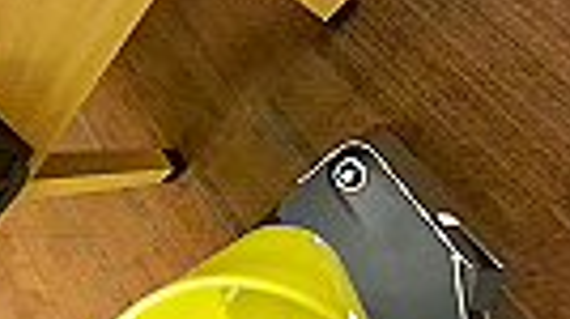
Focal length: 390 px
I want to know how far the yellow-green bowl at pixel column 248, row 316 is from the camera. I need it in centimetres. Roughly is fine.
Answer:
It's roughly 16 centimetres from the lens.
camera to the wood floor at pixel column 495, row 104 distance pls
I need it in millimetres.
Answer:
Roughly 773 millimetres.
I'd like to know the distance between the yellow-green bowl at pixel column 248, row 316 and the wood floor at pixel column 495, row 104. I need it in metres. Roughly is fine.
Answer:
About 0.78 metres.
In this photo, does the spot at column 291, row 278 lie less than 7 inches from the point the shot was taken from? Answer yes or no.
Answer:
Yes.
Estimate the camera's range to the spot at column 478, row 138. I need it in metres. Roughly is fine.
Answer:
The depth is 0.79 metres.
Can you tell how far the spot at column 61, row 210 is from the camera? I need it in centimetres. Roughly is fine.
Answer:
Close to 160 centimetres.
